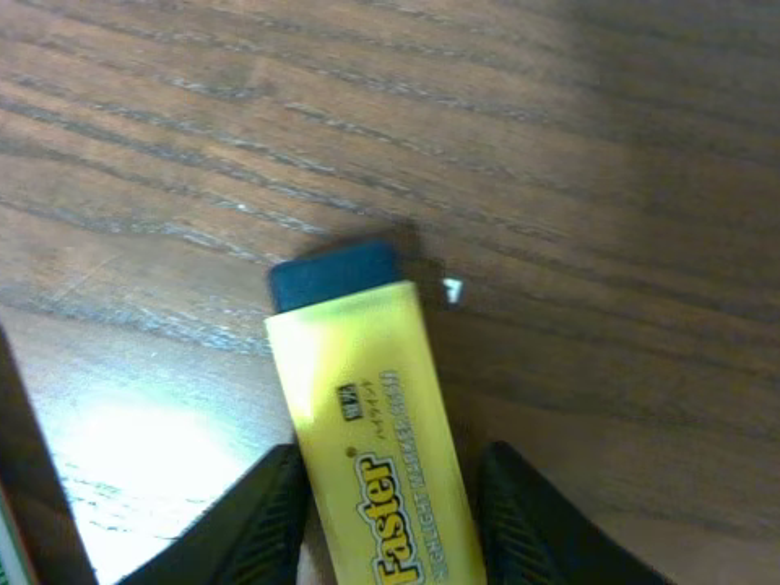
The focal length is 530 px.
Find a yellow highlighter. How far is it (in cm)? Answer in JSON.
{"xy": [346, 327], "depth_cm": 8.3}
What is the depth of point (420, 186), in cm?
10.0
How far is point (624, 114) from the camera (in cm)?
10.1
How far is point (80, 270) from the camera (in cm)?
10.0
